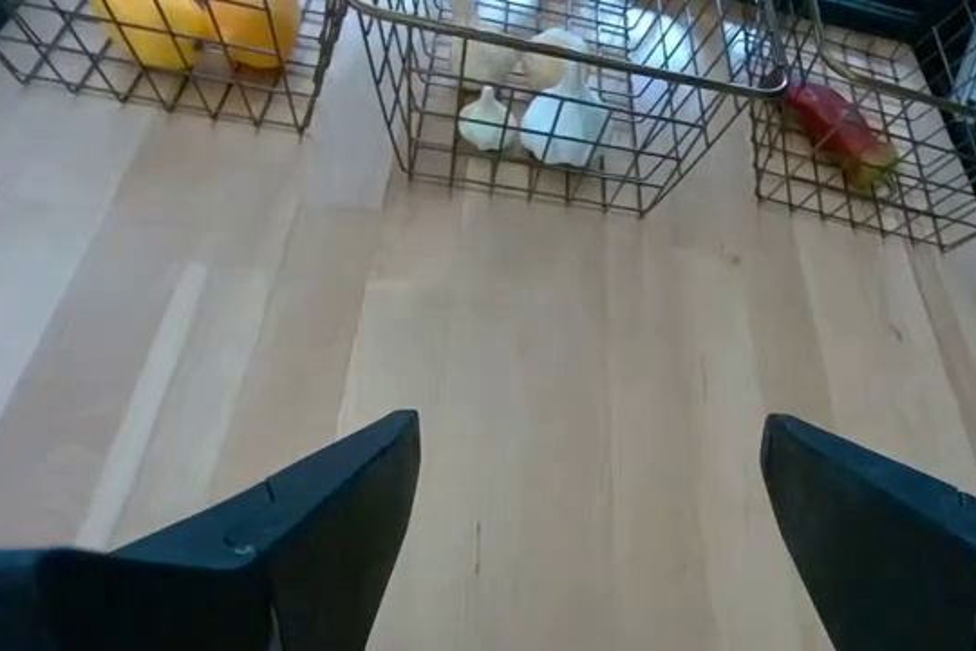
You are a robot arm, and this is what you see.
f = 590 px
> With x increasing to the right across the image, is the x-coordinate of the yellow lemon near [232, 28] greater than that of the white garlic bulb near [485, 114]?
no
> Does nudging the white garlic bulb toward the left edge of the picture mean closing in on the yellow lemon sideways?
yes
